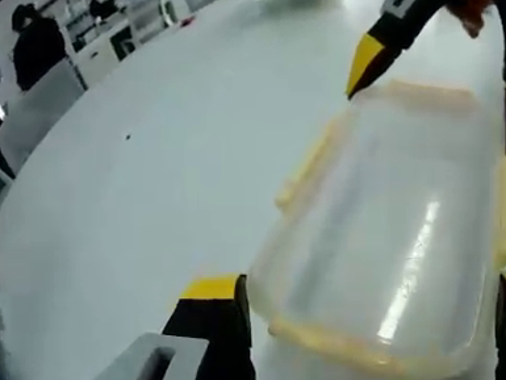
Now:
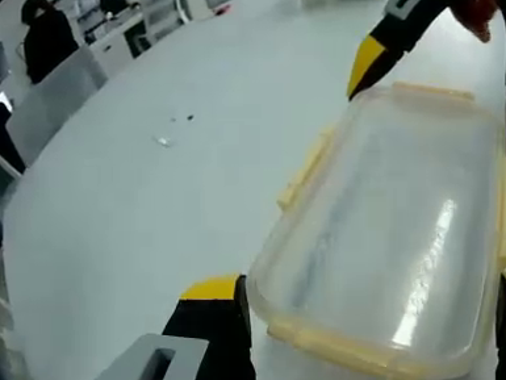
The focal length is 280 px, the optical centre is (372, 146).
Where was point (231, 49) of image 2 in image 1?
[179, 65]
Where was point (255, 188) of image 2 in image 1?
[156, 206]
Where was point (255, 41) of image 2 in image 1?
[200, 56]
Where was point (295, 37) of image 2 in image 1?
[232, 52]
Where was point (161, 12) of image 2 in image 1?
[146, 17]
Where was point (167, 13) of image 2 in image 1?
[153, 18]
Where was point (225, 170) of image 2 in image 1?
[141, 188]
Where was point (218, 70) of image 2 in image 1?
[163, 88]
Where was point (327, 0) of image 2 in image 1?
[283, 8]
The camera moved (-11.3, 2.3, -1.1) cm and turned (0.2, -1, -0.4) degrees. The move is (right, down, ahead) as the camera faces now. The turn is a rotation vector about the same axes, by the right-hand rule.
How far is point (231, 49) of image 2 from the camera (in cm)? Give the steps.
Match in image 1: (179, 65)
Lens distortion: too large to triangulate
Depth ≈ 48.3 cm
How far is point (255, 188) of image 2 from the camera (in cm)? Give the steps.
Match in image 1: (156, 206)
Lens distortion: too large to triangulate
Depth ≈ 23.3 cm
